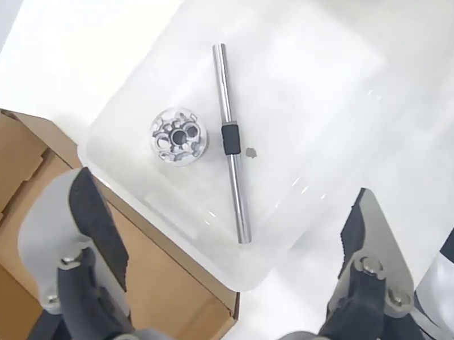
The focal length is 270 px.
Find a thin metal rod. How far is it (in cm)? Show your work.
Pixel: (218, 51)
Opposite edges: (219, 43), (244, 243)
Size in pixels = √((244 − 219)² + (243 − 43)²) = 202 px
True size ≈ 22.4 cm
Depth = focal length × true size ÷ size in pixels = 270 × 22.4 ÷ 202 = 29.9 cm
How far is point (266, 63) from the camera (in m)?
0.299
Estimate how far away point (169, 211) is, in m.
0.322
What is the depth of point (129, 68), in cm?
31.7
